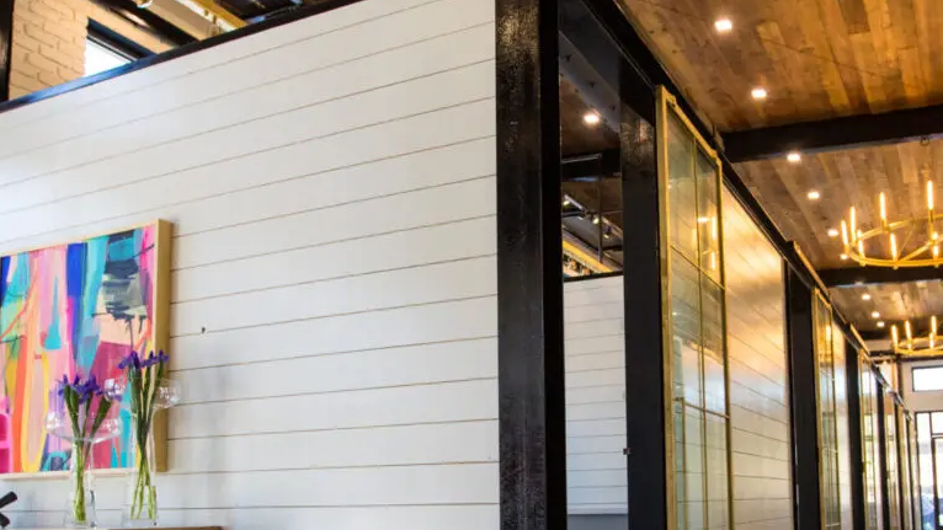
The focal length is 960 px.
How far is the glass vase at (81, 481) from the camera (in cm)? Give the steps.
Edge pixels: (78, 447), (80, 527)
Physical span ~ 32.5 cm
Apparent span = sqrt((80 - 78)**2 + (527 - 447)**2) = 80 px
Distance = focal length * physical span / apparent span = 960 * 32.5 / 80 = 390.0 cm
